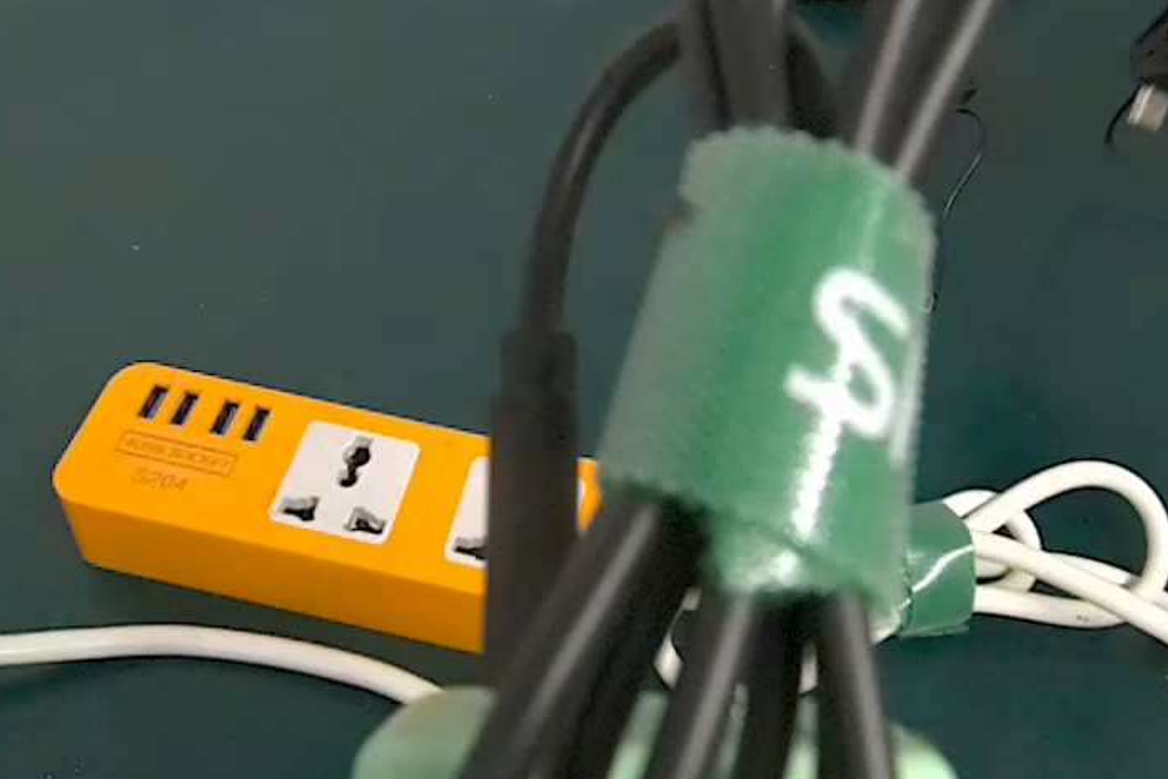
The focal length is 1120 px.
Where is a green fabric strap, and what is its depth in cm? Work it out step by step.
Pixel: (776, 351)
Opposite edges: (737, 594), (819, 141)
Apparent span = √((819 - 737)² + (594 - 141)²) = 460 px
Physical span ≈ 2.7 cm
Depth = focal length × physical span / apparent span = 1120 × 2.7 / 460 = 6.6 cm
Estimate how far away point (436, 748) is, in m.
0.073
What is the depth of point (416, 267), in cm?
41.0
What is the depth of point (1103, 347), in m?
0.419
